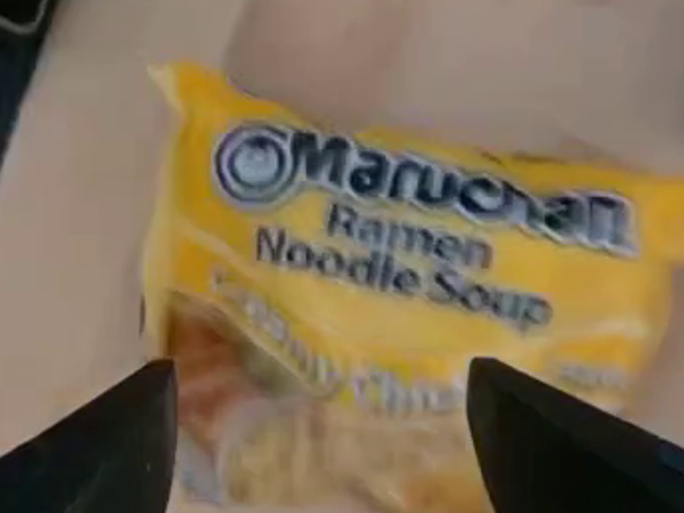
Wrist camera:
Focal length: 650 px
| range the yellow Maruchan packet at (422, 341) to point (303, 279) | 31 millimetres |
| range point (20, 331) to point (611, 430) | 179 millimetres |
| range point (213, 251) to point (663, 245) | 106 millimetres |
